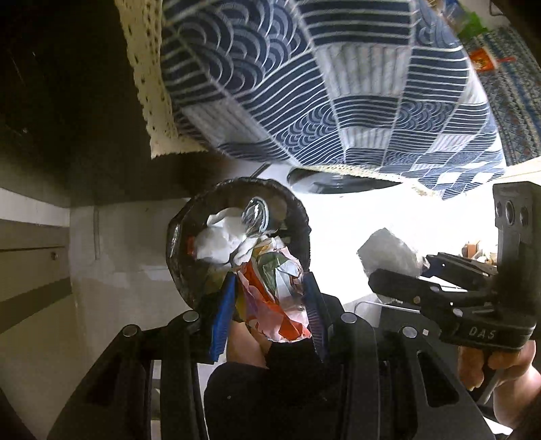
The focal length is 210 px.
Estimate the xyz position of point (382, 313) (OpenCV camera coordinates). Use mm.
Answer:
(751, 588, 1178)

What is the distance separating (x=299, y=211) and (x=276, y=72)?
277mm

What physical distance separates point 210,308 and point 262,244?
1.89 inches

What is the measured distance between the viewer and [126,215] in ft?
2.224

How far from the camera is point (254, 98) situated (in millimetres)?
136

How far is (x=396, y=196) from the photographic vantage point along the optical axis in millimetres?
1130

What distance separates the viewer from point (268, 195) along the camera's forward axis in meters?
0.379

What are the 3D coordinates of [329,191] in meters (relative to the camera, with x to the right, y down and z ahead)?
(0.194, -0.116, 0.671)

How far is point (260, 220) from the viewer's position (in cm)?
37.7

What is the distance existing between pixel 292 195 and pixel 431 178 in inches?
16.30

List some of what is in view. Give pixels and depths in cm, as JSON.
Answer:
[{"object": "bin", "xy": [298, 217], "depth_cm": 38.6}, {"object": "crumpled wrapper", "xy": [275, 291], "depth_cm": 10.6}]

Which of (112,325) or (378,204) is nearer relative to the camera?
(112,325)

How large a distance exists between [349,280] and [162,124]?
1.130 meters

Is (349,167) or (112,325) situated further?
(112,325)

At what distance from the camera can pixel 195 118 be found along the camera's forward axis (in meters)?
0.161

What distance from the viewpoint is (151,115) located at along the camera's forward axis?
18.3cm

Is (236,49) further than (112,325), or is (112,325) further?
(112,325)

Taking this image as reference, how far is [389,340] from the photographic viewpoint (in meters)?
0.065
